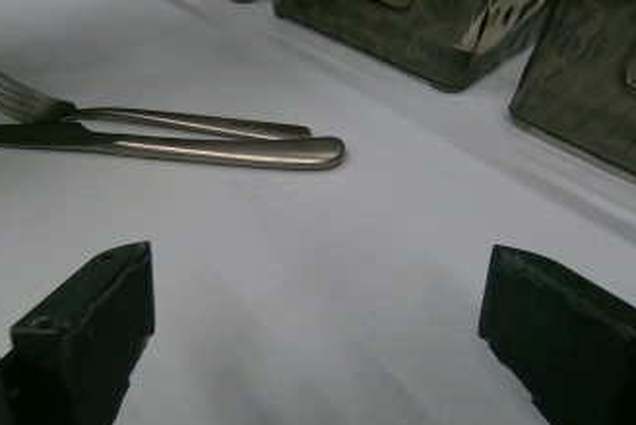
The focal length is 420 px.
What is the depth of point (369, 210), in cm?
16.8
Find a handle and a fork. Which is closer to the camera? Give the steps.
Handle: at (311, 152), depth ≈ 18.6 cm
Fork: at (16, 99), depth ≈ 24.2 cm
Depths: 18.6 < 24.2
Closer to the camera: handle
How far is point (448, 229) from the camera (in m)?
0.16
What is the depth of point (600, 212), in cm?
15.8
